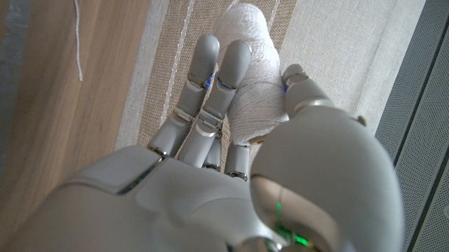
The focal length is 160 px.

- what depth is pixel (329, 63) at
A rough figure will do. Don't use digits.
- Four hundred seventy-six millimetres
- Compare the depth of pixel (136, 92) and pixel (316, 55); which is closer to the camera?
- Pixel (136, 92)
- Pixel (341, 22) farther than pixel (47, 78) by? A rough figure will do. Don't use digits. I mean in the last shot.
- Two hundred eighty-eight millimetres
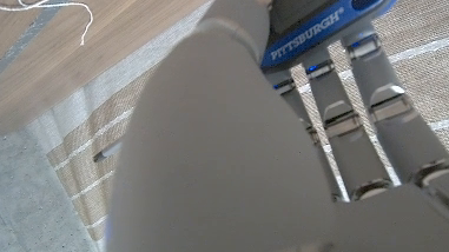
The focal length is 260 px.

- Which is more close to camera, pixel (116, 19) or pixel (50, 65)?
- Pixel (116, 19)
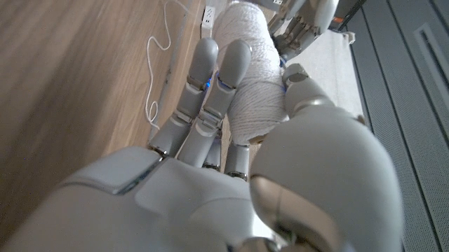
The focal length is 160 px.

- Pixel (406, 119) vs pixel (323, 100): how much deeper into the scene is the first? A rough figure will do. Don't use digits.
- Eight hundred eighty-seven millimetres
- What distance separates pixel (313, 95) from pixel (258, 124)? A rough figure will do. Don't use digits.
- Thirty-five millimetres
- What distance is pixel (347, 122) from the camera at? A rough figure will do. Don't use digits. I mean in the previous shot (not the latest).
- One hundred eight millimetres
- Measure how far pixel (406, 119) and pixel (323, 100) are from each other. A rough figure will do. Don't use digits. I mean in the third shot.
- One thousand four hundred seven millimetres
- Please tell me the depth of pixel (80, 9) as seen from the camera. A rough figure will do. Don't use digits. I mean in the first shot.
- One hundred ninety-eight millimetres
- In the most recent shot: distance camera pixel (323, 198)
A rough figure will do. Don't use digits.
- Forty-four millimetres
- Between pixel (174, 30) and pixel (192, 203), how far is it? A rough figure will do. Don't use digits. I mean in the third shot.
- Three hundred twenty-six millimetres
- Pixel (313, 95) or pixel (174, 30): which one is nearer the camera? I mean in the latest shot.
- Pixel (313, 95)
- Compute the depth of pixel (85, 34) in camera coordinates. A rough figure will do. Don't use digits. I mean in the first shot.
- Two hundred fifteen millimetres
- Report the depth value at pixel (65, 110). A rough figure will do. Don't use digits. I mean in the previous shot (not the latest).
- Seven hundred seventy-five millimetres
